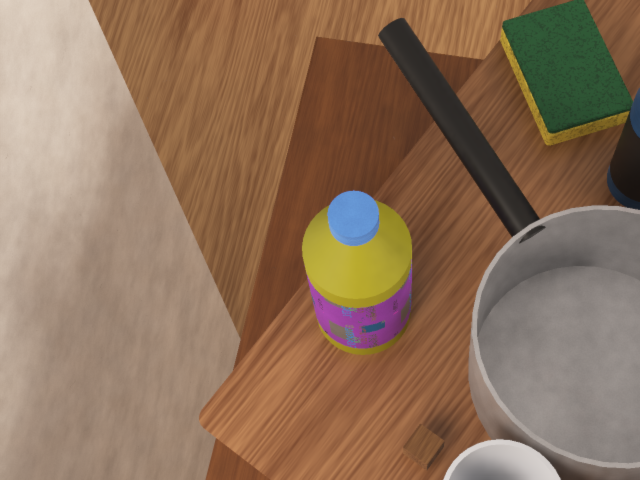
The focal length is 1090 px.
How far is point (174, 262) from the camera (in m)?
1.319
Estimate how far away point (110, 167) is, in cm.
104.6
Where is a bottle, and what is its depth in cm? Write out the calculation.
Location: (359, 273)
Edges: (306, 273), (411, 273)
Size in pixels = 411 - 306 = 105 px
Physical size ~ 6.6 cm
Depth = focal length * physical size / size in pixels = 1090 * 6.6 / 105 = 68.5 cm
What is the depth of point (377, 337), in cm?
74.1
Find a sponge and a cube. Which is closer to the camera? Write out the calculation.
Sponge: at (565, 72), depth ~ 82.3 cm
Cube: at (423, 447), depth ~ 72.3 cm
Comparison: 72.3 < 82.3
Answer: cube
